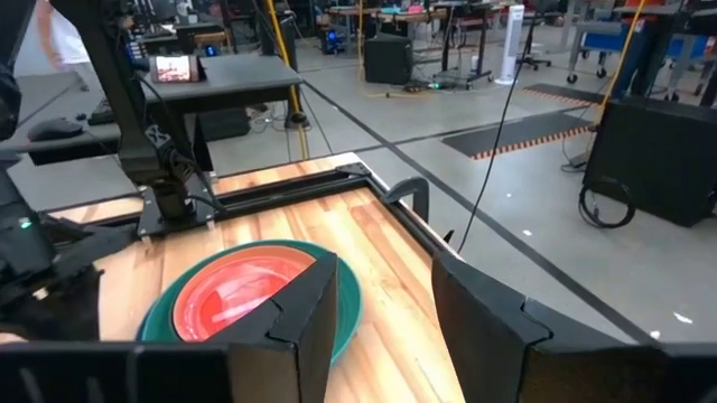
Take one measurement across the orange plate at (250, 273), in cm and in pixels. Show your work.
Actual size ~ 17.1 cm
Opposite edges: (174, 325), (286, 247)
Size in pixels = sqrt((286 - 174)**2 + (325 - 247)**2) = 136 px
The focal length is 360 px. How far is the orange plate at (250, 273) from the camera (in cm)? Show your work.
Depth = focal length * actual size / size in pixels = 360 * 17.1 / 136 = 45.3 cm
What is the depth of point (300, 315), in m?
0.066
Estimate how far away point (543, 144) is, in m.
2.815
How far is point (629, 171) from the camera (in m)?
1.940
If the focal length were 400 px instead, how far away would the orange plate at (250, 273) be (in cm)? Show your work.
Depth = focal length * actual size / size in pixels = 400 * 17.1 / 136 = 50.3 cm
